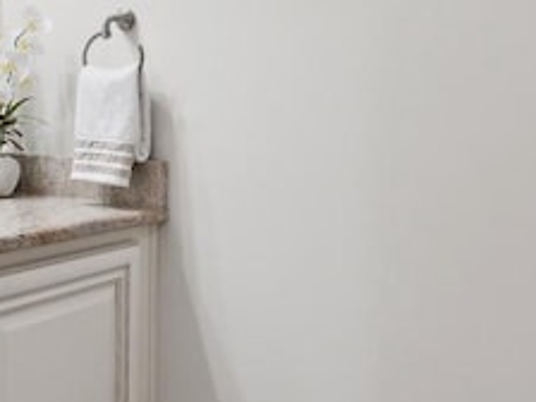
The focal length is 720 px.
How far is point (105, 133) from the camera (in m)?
1.54
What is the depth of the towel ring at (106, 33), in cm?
162.8
